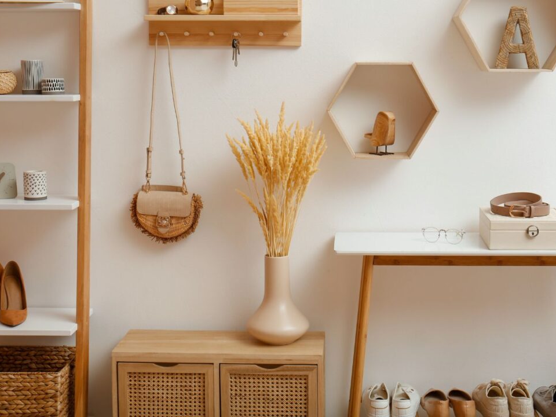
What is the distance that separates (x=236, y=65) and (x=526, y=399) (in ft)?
5.54

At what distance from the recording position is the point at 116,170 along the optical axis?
9.06ft

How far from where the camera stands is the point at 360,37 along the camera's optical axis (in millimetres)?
2633

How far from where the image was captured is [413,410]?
8.36ft

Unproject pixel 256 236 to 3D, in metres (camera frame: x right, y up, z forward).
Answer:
(-0.09, -0.12, 2.77)

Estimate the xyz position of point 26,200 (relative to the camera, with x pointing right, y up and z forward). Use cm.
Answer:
(-96, 3, 259)

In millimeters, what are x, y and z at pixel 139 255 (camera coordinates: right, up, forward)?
(-576, -197, 2806)

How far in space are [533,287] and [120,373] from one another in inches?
65.6

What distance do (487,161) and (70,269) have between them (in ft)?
5.78

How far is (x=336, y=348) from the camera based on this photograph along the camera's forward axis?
9.17 ft

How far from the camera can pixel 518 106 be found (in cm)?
263

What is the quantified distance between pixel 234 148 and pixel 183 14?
57 cm

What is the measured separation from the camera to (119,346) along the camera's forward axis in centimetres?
259

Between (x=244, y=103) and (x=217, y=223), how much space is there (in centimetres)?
50

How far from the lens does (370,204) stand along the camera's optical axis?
2.71 meters

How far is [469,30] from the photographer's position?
259cm

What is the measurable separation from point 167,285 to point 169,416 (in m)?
0.53

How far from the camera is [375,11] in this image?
262 cm
